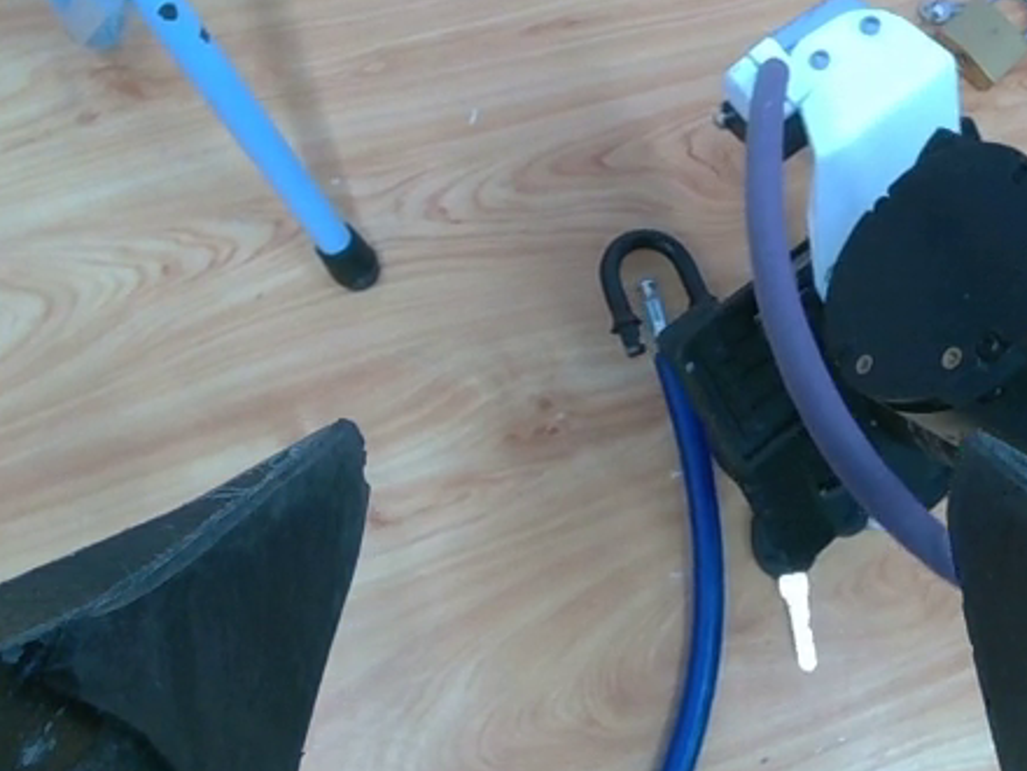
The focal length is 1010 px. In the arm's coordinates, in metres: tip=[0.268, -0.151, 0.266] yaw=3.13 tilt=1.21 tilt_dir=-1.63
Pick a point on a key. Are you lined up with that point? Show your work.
Key: pixel (801, 603)
Where the gripper would land, going straight down: (570, 579)
Gap right in the picture ≈ 0.092 m
Gap up in the picture ≈ -0.007 m
Picture right, in the arm's axes = (cos(yaw), sin(yaw)) = (cos(3.13), sin(3.13)) = (-1.000, 0.012)
Picture up, in the arm's axes = (-sin(yaw), cos(yaw)) = (-0.012, -1.000)
Move = gap right · picture right + gap up · picture up = 0.092 · (-1.000, 0.012) + (-0.007) · (-0.012, -1.000) = (-0.092, 0.008) m
Target = tip + move = (0.268, -0.151) + (-0.092, 0.008) = (0.176, -0.143) m
Distance to move = √((-0.092)² + 0.008²) = 0.092 m
Lined up (within 0.02 m)? 0.092 ≥ 0.02, so no
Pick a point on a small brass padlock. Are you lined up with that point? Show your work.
Small brass padlock: pixel (979, 33)
Where the gripper would land, going straight down: (570, 579)
Gap right in the picture ≈ 0.180 m
Gap up in the picture ≈ 0.251 m
Picture right, in the arm's axes = (cos(yaw), sin(yaw)) = (cos(3.13), sin(3.13)) = (-1.000, 0.012)
Picture up, in the arm's axes = (-sin(yaw), cos(yaw)) = (-0.012, -1.000)
Move = gap right · picture right + gap up · picture up = 0.180 · (-1.000, 0.012) + 0.251 · (-0.012, -1.000) = (-0.183, -0.249) m
Target = tip + move = (0.268, -0.151) + (-0.183, -0.249) = (0.085, -0.400) m
Distance to move = √((-0.183)² + (-0.249)²) = 0.309 m
Lined up (within 0.02 m)? 0.309 ≥ 0.02, so no
